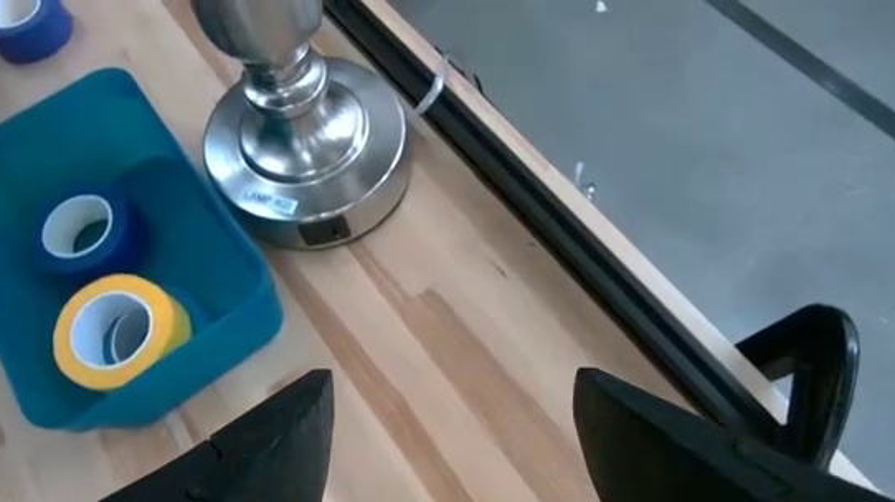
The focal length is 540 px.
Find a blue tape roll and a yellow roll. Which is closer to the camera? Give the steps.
Blue tape roll: pixel (25, 25), depth ≈ 38.9 cm
Yellow roll: pixel (121, 296), depth ≈ 27.5 cm
Comparison: 27.5 < 38.9
Answer: yellow roll
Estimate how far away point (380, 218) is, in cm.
33.5
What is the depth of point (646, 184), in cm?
130.0
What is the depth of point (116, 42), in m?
0.41
